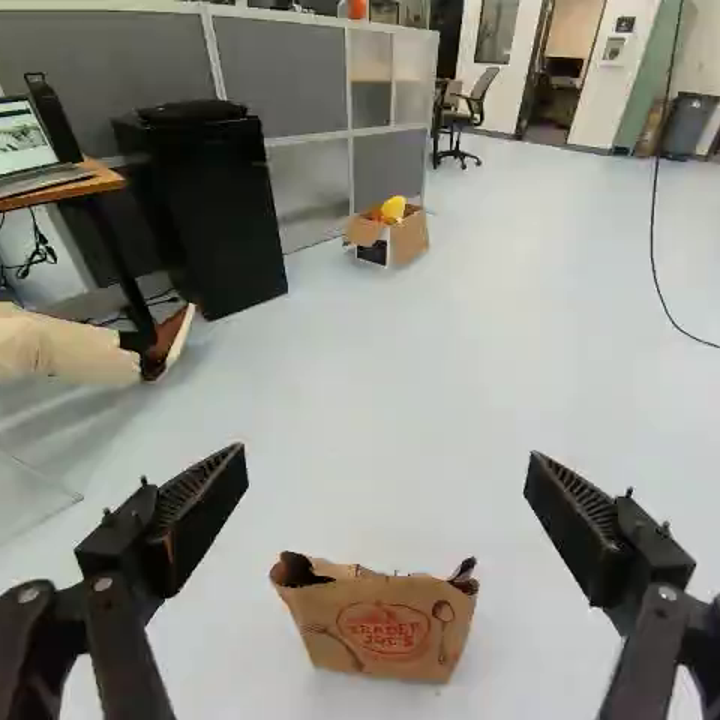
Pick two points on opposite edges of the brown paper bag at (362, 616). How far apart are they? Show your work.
Actual size ~ 31.7 cm
Opposite edges: (291, 614), (470, 620)
Apparent size = sqrt((470 - 291)**2 + (620 - 614)**2) = 179 px
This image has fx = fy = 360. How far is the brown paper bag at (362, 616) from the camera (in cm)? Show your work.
Depth = focal length * actual size / apparent size = 360 * 31.7 / 179 = 63.8 cm
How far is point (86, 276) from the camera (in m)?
1.56
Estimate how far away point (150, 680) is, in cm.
8.0
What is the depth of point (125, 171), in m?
1.30
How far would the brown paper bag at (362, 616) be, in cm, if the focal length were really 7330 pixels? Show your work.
Depth = focal length * actual size / apparent size = 7330 * 31.7 / 179 = 1298.1 cm
